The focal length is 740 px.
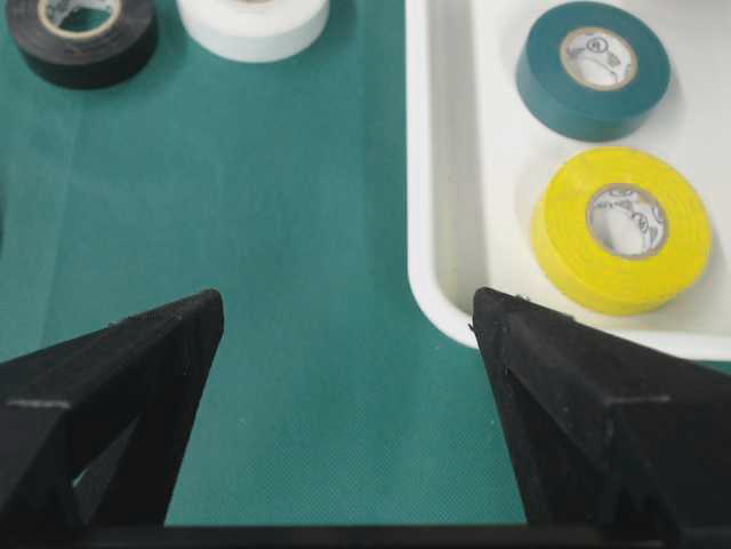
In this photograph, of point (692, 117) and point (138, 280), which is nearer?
point (138, 280)

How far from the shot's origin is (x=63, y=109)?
0.329 metres

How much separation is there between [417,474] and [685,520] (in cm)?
20.8

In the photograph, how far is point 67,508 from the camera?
95 mm

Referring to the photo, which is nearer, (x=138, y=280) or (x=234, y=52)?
(x=138, y=280)

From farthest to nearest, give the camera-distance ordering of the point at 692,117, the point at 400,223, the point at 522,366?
1. the point at 692,117
2. the point at 400,223
3. the point at 522,366

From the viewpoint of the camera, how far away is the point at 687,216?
314 millimetres

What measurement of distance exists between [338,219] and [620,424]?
0.242 metres

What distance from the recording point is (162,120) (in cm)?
33.2

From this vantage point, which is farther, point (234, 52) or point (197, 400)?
point (234, 52)

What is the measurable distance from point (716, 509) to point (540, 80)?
0.935 feet

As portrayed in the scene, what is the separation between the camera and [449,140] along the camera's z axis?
0.339m

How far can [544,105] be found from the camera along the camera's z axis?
33.8cm

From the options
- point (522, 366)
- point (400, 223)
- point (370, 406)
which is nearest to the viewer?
point (522, 366)

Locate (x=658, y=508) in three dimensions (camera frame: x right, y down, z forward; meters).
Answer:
(0.032, 0.023, 0.079)

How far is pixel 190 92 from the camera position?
1.112 ft

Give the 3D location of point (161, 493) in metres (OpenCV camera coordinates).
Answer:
(-0.033, 0.034, 0.124)

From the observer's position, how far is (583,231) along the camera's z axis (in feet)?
1.009

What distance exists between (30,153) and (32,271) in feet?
0.184

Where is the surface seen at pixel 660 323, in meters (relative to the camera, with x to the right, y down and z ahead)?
(0.127, 0.015, 0.313)

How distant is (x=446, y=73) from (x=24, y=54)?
0.622 ft

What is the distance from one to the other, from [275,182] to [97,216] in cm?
7.6

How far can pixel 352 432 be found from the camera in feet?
0.933
